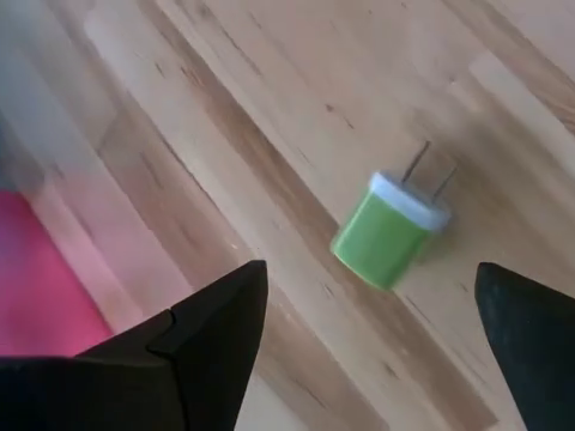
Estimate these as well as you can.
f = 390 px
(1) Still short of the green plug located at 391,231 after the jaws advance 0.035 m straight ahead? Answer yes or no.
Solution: No.
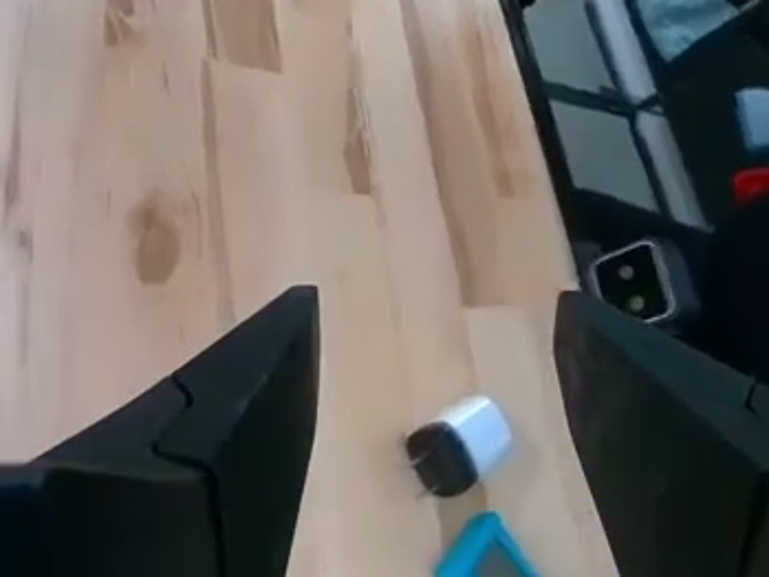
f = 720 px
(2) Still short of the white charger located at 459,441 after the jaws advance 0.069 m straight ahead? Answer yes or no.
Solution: Yes.
